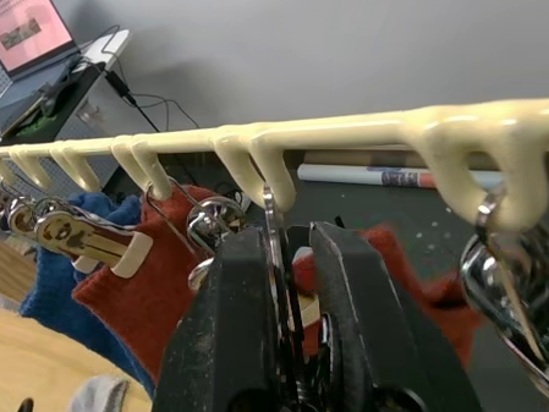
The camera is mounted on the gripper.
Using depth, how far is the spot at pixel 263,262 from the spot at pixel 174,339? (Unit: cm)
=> Approximately 1.9 cm.
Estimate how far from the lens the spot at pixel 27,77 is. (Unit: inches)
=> Approximately 50.7 in.
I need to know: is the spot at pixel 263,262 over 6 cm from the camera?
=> Yes.
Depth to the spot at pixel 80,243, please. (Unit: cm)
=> Approximately 14.9 cm.
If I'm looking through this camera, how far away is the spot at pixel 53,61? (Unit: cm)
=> Approximately 124.2 cm.
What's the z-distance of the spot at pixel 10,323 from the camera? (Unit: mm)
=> Approximately 566 mm.
